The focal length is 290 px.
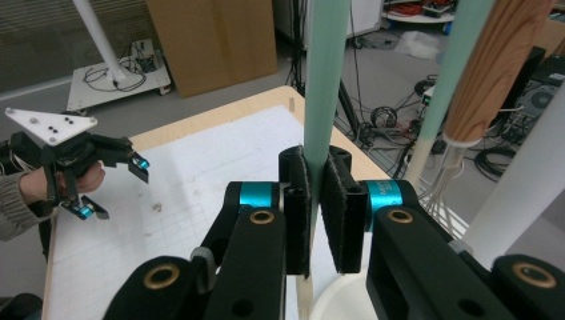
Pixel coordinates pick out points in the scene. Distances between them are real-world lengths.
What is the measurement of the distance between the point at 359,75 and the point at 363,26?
54.8 cm

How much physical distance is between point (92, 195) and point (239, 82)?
5.420 ft

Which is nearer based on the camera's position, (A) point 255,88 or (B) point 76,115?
(B) point 76,115

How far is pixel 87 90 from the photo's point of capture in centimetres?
201.3

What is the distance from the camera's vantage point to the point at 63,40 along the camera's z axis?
2140 mm

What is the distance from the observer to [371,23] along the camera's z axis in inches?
92.06

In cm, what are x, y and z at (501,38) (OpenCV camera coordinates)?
(8.5, -4.7, 11.2)

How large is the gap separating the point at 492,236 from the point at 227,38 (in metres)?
1.96

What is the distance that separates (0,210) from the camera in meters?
0.42

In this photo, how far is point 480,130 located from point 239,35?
1.95 m

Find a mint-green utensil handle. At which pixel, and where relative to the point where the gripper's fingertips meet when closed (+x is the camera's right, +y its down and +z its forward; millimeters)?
(325, 80), offset (3, -28, -33)

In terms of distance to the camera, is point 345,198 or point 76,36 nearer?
point 345,198

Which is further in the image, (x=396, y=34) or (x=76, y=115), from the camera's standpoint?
(x=396, y=34)

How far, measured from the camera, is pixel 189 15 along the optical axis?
169.5 centimetres

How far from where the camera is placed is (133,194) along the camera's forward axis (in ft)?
1.80

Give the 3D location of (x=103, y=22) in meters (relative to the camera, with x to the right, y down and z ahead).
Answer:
(-1.328, -1.014, 2.124)

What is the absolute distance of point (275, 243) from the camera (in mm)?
60

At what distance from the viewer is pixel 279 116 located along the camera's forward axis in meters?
0.69
